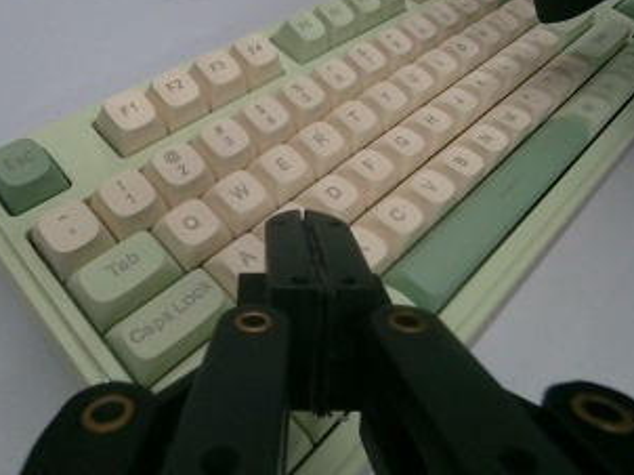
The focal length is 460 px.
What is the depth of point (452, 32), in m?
0.211
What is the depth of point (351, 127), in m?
0.165
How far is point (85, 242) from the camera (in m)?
0.125
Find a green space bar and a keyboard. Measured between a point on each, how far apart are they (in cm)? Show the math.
Green space bar: pixel (435, 270), depth: about 13.6 cm
Keyboard: pixel (429, 116), depth: about 17.4 cm
Offset across the image: about 5.6 cm
Depth offset = 17.4 - 13.6 = 3.8 cm
Total distance = sqrt(offset across the image^2 + depth offset^2) = sqrt(5.6^2 + 3.8^2) = 6.8 cm
